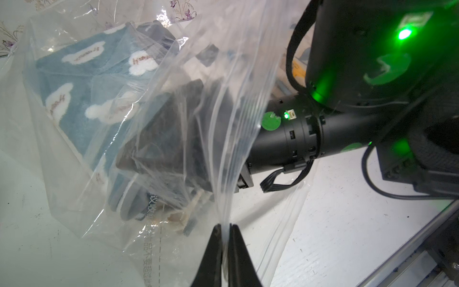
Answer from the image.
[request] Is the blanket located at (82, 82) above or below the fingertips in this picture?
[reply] The blanket located at (82, 82) appears above the fingertips in the picture.
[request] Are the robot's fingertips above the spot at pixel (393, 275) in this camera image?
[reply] Yes.
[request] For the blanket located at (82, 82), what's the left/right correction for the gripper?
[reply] Looks like 19.8 centimeters left.
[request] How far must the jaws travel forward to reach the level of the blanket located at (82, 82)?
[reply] 16.8 centimeters more.
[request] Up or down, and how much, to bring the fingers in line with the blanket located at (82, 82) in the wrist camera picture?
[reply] Around 5.7 centimeters up, I think.
